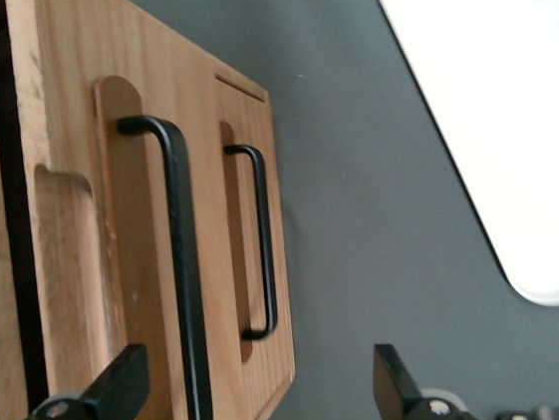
What's the length of the vector from the spot at (220, 122) to the spot at (33, 405) (millimeters)?

223 millimetres

Okay, the spot at (33, 405) versus the spot at (332, 415): which one's closer to the camera?

The spot at (33, 405)

Let me know the depth of the spot at (220, 122). In millimeters, please.

313 millimetres

Tell me the distance from the camera to the spot at (327, 157). In millimeters, please.

443 millimetres

Which has the larger distance to the camera, the spot at (72, 381) or the spot at (349, 53)?

The spot at (349, 53)

